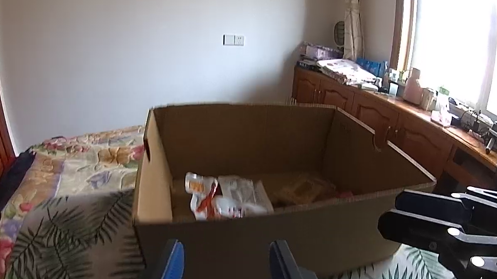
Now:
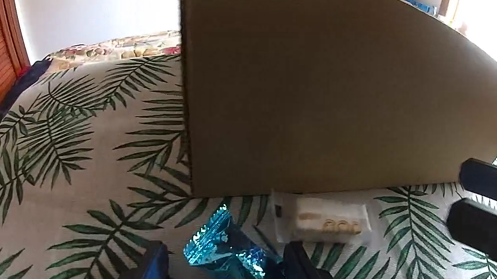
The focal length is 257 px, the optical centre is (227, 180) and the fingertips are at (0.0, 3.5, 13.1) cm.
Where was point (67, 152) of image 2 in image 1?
[76, 276]
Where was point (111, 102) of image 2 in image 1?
[100, 236]
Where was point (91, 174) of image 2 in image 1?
out of view
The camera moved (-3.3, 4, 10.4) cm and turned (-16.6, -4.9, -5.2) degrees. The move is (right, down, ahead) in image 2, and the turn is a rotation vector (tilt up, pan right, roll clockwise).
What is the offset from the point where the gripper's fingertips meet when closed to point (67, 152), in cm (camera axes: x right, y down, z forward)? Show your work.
Same point in image 1: (76, 276)
Lens distortion: too large to triangulate
Estimated depth ≈ 16.4 cm
Right of the camera ≈ -12.1 cm
Down from the camera ≈ -2.2 cm
From the fingertips = (right, down, depth) - fingertips = (-12.1, -2.2, 16.4) - (0.0, 3.5, 13.1) = (-12.1, -5.7, 3.3) cm
If I closed now, would that point be between the fingertips? no
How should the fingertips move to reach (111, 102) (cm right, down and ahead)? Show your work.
Same point in image 1: (100, 236)
Lens distortion: too large to triangulate
Estimated depth ≈ 20.5 cm
Right of the camera ≈ -10.5 cm
Down from the camera ≈ -7.1 cm
From the fingertips = (right, down, depth) - fingertips = (-10.5, -7.1, 20.5) - (0.0, 3.5, 13.1) = (-10.5, -10.6, 7.4) cm
If I closed now, would that point be between the fingertips? no
